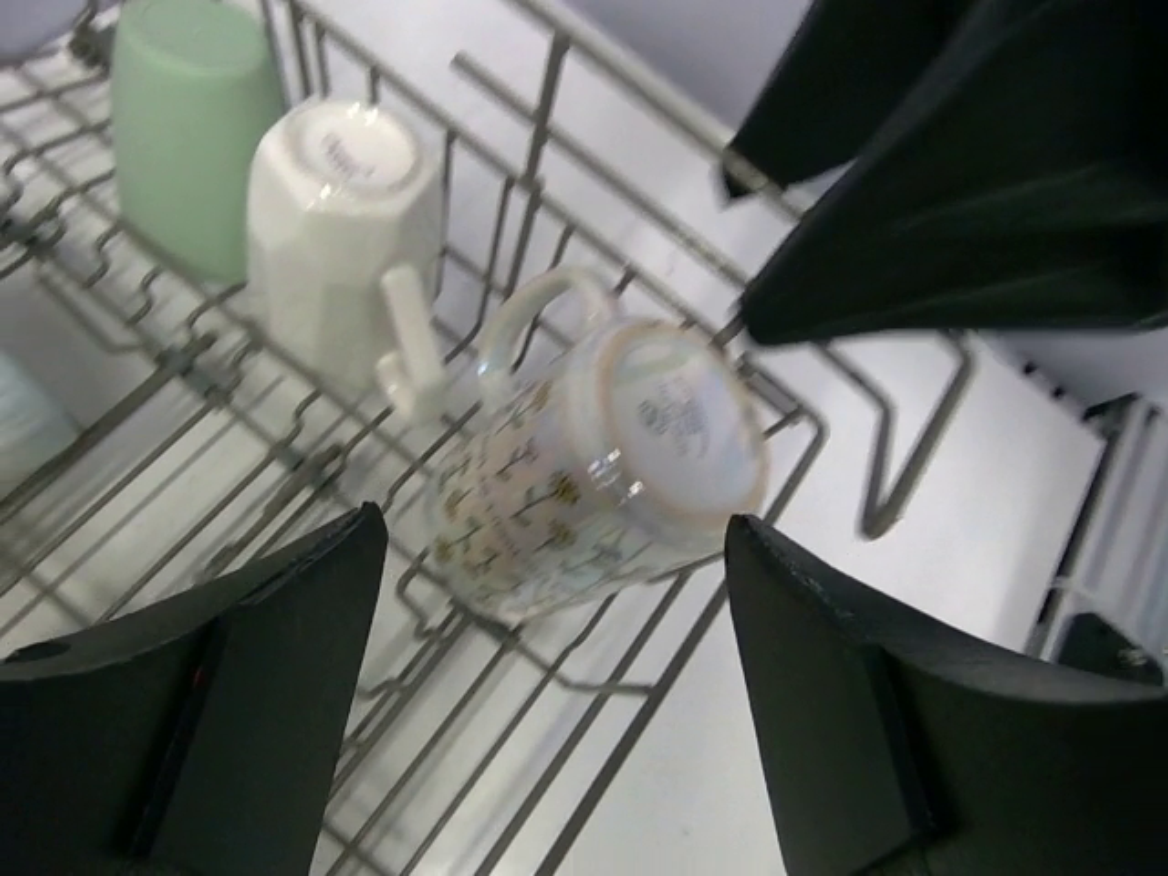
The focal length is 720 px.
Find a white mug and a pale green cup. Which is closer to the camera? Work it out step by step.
White mug: pixel (606, 473), depth: about 21.3 cm
Pale green cup: pixel (196, 81), depth: about 26.7 cm
Depths: 21.3 < 26.7
Answer: white mug
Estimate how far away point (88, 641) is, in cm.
8.0
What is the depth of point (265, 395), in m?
0.38
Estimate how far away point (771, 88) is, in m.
0.19
